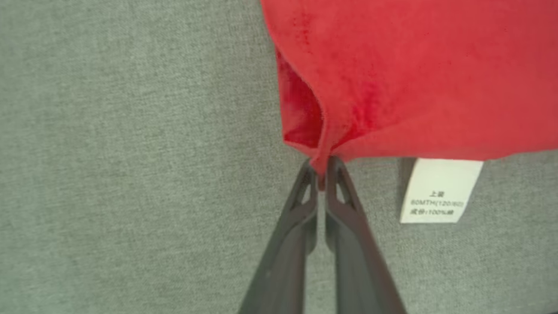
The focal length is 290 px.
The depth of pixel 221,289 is 0.133 m.
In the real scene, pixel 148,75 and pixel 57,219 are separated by 0.075 m, point to point.
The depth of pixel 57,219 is 0.139 m.
